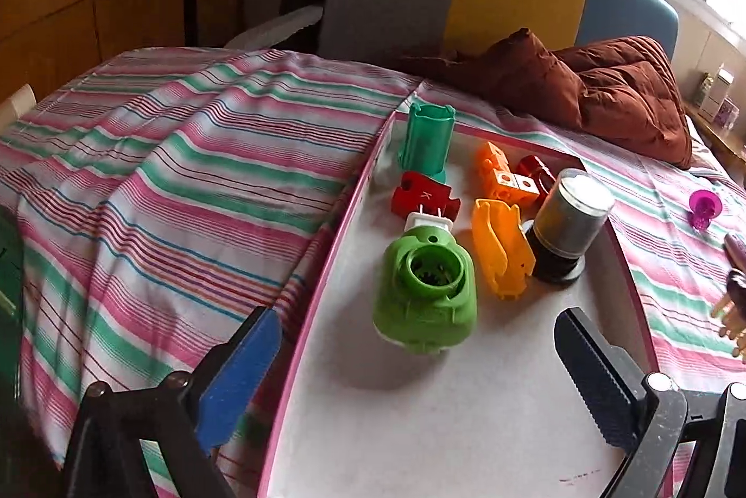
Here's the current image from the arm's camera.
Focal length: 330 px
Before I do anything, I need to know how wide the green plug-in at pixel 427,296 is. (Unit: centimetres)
about 4.7 centimetres
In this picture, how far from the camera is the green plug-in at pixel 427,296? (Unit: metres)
about 0.147 metres
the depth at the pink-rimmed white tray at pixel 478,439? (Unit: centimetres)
about 13.2 centimetres
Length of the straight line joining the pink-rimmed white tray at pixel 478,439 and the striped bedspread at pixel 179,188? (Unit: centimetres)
about 27.4 centimetres
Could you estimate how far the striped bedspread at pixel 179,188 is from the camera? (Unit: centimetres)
about 22.4 centimetres
